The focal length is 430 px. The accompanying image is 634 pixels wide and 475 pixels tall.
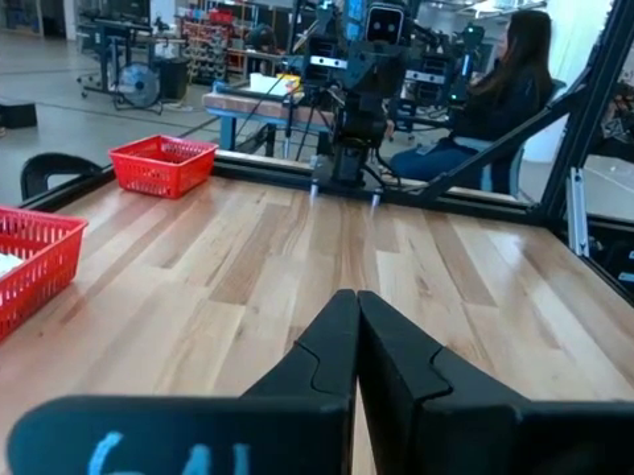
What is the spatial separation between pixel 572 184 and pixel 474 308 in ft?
1.265

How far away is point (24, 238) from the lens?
0.402m

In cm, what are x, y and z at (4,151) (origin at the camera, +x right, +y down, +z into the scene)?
(-227.8, -63.1, 312.6)

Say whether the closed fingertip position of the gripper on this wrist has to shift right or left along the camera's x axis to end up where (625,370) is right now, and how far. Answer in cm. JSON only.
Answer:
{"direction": "right", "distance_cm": 27.5}

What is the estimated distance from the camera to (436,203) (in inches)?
28.97

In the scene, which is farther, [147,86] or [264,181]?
[147,86]

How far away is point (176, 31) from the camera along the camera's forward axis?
4.050 m

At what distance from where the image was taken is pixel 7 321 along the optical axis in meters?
0.323

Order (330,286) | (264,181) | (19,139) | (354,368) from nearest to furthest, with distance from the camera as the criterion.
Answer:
(354,368), (330,286), (264,181), (19,139)

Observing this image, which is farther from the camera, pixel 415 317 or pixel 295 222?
pixel 295 222

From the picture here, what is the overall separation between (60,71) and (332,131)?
5.041 m

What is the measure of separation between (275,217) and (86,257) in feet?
0.834

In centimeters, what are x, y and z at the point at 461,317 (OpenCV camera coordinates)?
(14.8, 8.2, 43.6)

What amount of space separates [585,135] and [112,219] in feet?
2.363

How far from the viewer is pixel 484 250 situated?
0.607m

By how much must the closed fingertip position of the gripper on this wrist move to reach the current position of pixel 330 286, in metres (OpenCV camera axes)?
(0.003, 0.033, 0.349)

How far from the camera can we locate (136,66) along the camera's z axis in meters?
4.101

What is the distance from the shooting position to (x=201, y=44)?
4.072m

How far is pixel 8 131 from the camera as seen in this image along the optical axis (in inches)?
139.13

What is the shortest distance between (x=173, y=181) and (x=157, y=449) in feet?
2.010

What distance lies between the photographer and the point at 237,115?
1594 millimetres

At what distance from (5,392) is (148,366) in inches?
3.47

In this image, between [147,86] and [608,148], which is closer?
[608,148]

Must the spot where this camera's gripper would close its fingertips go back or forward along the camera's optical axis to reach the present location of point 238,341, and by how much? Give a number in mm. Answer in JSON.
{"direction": "forward", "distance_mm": 250}

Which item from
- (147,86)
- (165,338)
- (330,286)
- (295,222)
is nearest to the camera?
(165,338)

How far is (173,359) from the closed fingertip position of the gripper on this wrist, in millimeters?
263

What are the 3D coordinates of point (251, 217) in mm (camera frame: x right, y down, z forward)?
(-92, -29, 607)
